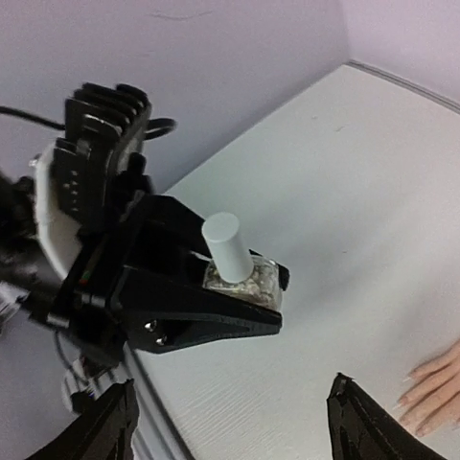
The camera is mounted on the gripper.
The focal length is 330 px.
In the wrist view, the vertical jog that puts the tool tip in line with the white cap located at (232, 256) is 16 mm up.
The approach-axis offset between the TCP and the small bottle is 65 mm.
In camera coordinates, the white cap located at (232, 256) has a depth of 140 mm.
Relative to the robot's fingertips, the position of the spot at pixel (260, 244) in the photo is higher.
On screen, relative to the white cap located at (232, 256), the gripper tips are lower.
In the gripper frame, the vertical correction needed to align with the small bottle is 1 mm up.
